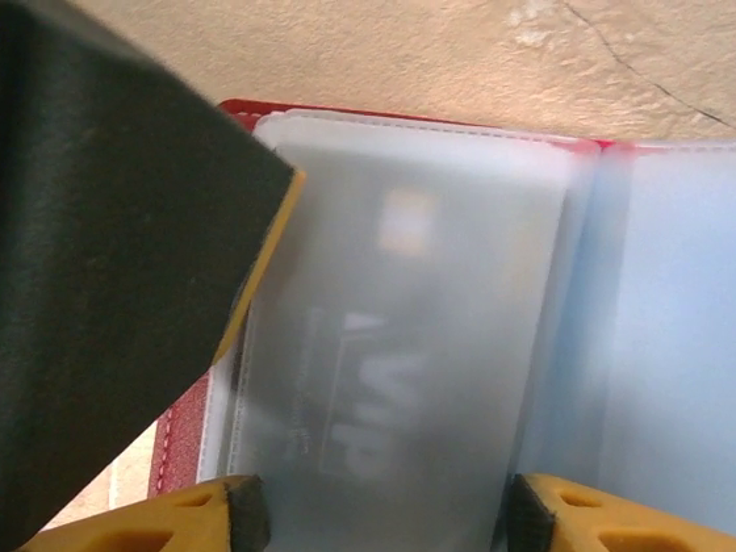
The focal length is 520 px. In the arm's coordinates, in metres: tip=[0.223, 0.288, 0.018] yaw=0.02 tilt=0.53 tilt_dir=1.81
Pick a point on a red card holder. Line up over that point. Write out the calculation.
Red card holder: pixel (182, 442)
Where the gripper would land: (386, 496)
Gap right in the image ≈ -0.043 m
Gap up in the image ≈ 0.008 m
Image right, in the arm's axes = (cos(yaw), sin(yaw)) = (cos(0.02), sin(0.02)) = (1.000, 0.020)
Image up, in the arm's axes = (-sin(yaw), cos(yaw)) = (-0.020, 1.000)
Move = gap right * image right + gap up * image up = -0.043 * (1.000, 0.020) + 0.008 * (-0.020, 1.000) = (-0.043, 0.007) m
New position = tip + move = (0.223, 0.288) + (-0.043, 0.007) = (0.180, 0.295) m
Length of the move = sqrt((-0.043)^2 + 0.007^2) = 0.044 m
Already lined up (within 0.02 m)? 0.044 >= 0.02, so no
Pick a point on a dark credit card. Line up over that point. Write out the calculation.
Dark credit card: pixel (385, 381)
Where the gripper would land: (386, 496)
Gap right in the image ≈ 0.000 m
Gap up in the image ≈ 0.021 m
Image right, in the arm's axes = (cos(yaw), sin(yaw)) = (cos(0.02), sin(0.02)) = (1.000, 0.020)
Image up, in the arm's axes = (-sin(yaw), cos(yaw)) = (-0.020, 1.000)
Move = gap right * image right + gap up * image up = 0.000 * (1.000, 0.020) + 0.021 * (-0.020, 1.000) = (0.000, 0.021) m
New position = tip + move = (0.223, 0.288) + (0.000, 0.021) = (0.223, 0.309) m
Length of the move = sqrt(0.000^2 + 0.021^2) = 0.021 m
Already lined up (within 0.02 m)? 0.021 >= 0.02, so no
